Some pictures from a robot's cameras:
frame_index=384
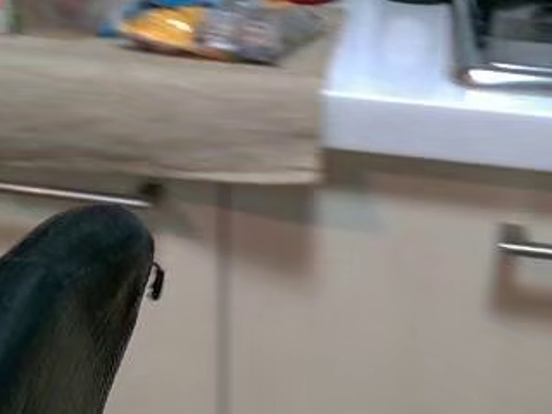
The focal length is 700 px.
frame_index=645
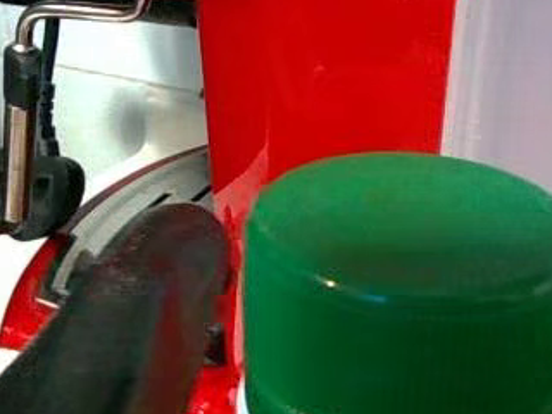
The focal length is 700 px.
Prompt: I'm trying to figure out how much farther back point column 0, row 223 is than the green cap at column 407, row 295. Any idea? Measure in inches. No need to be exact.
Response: 9 in

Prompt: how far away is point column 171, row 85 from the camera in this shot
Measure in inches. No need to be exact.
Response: 17 in

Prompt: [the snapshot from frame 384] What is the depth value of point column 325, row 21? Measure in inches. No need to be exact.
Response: 23 in

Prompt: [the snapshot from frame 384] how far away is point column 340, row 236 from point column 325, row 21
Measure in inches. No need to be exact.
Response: 8 in

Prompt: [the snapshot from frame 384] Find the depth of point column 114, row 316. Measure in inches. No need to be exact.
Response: 4 in

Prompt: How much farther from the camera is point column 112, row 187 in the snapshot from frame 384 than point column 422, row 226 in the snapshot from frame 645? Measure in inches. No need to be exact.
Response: 16 in

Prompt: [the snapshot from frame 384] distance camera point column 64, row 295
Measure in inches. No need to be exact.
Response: 3 in

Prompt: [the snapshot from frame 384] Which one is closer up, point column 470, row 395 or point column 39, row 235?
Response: point column 39, row 235

